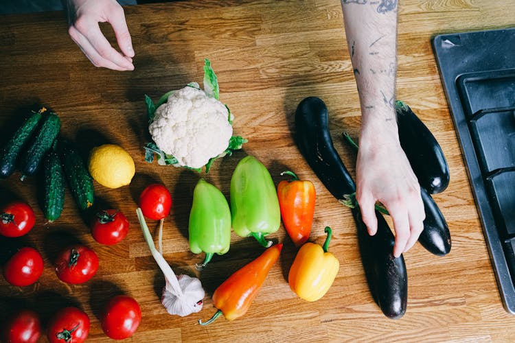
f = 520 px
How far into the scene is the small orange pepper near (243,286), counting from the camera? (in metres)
0.763

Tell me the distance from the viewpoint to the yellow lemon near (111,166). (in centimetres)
76.9

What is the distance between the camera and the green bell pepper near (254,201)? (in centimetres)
77.6

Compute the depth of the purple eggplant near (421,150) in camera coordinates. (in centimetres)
81.6

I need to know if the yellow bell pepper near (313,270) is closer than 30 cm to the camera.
Nope

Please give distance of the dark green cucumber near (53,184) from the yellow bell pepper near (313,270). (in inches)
15.9

